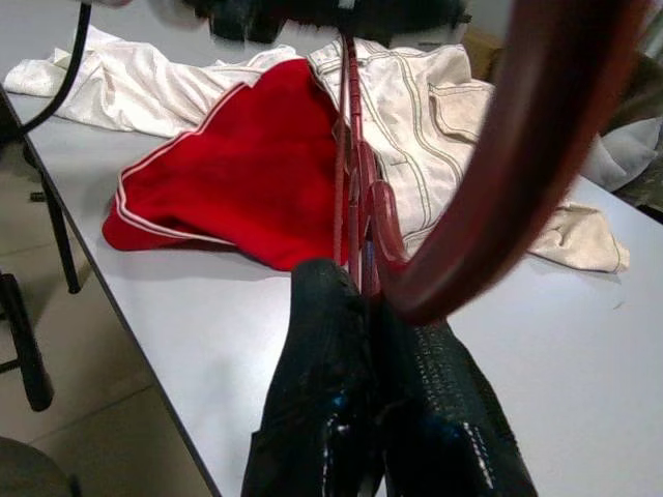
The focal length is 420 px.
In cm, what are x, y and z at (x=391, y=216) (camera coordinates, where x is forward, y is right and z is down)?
(8.5, 1.2, -0.6)

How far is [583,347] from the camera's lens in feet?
1.236

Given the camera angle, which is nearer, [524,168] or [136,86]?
[524,168]

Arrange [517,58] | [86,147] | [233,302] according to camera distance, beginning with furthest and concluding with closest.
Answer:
[86,147]
[233,302]
[517,58]

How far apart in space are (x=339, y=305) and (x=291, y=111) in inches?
14.92

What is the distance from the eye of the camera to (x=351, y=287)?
7.8 cm

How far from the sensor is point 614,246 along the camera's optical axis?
0.482m

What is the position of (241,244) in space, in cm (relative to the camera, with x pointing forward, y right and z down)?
(32.9, -6.9, -0.1)

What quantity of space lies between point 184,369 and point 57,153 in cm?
24.8

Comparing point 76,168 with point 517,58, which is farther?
point 76,168

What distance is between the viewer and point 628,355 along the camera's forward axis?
1.261 ft

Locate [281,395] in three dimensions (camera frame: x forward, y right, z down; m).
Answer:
(0.061, -0.007, 0.022)

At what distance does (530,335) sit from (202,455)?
0.283 meters

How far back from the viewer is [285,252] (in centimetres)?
34.5

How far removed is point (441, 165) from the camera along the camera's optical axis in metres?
0.351

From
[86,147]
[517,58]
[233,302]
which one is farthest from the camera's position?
[86,147]

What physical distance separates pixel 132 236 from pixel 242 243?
0.264 feet

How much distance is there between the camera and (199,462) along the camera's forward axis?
230 millimetres

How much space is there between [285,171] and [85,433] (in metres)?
0.789

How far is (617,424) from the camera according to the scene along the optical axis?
32.4 cm

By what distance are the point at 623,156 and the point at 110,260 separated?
128.0cm

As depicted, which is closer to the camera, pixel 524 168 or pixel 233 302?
pixel 524 168

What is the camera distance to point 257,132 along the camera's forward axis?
0.424 metres
